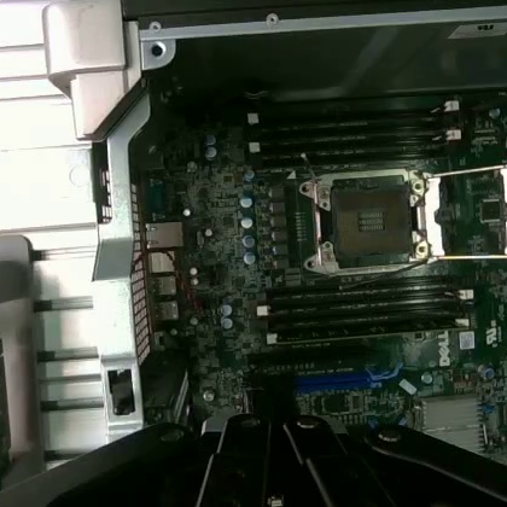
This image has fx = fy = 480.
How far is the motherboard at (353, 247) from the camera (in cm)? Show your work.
True size ~ 24.2 cm
Opposite edges: (348, 103), (360, 427)
Size in pixels = sqrt((360 - 348)**2 + (427 - 103)**2) = 324 px
Depth = focal length * true size / size in pixels = 480 * 24.2 / 324 = 35.9 cm
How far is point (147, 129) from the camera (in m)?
0.23
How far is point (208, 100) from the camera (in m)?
0.33
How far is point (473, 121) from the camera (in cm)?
35.2
